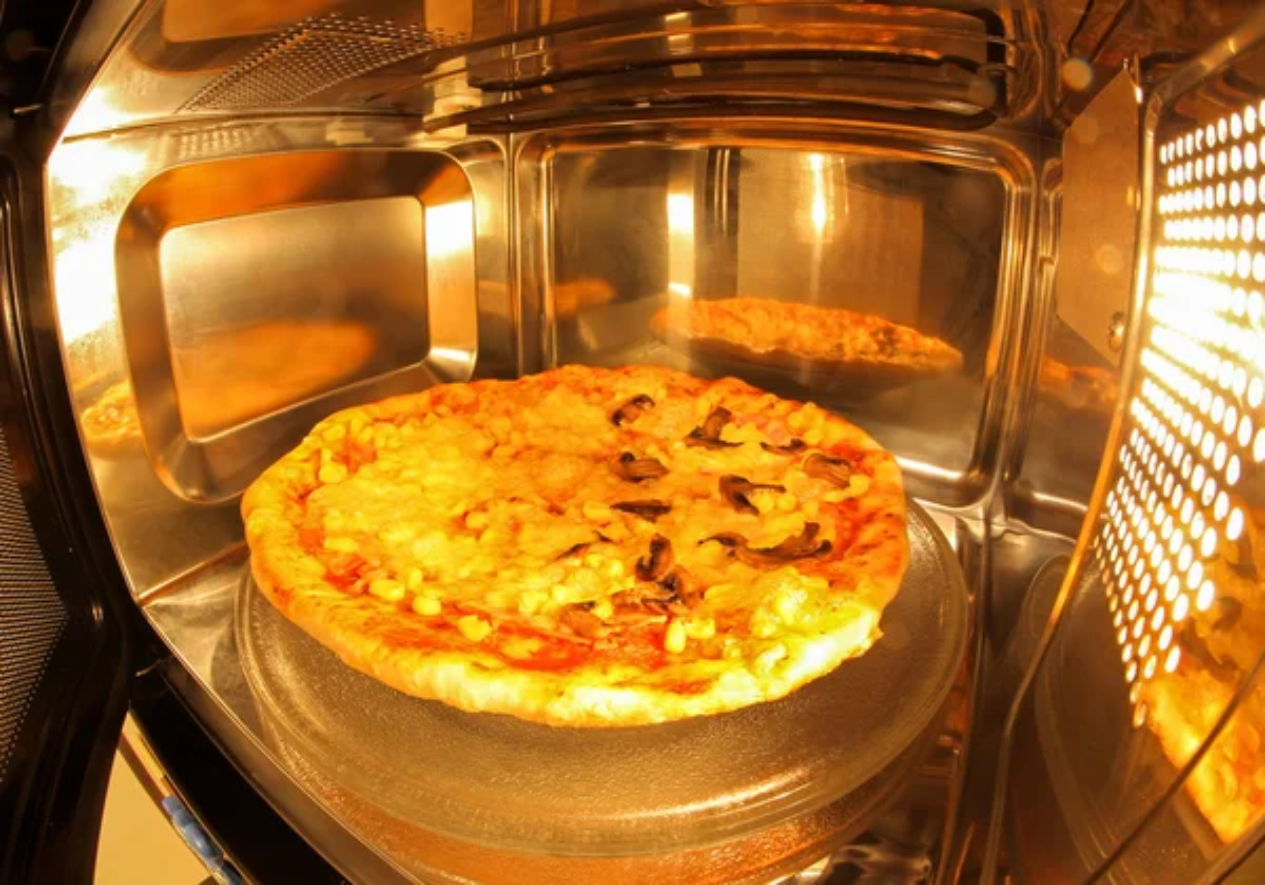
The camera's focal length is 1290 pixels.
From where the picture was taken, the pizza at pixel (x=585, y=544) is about 21 in away.
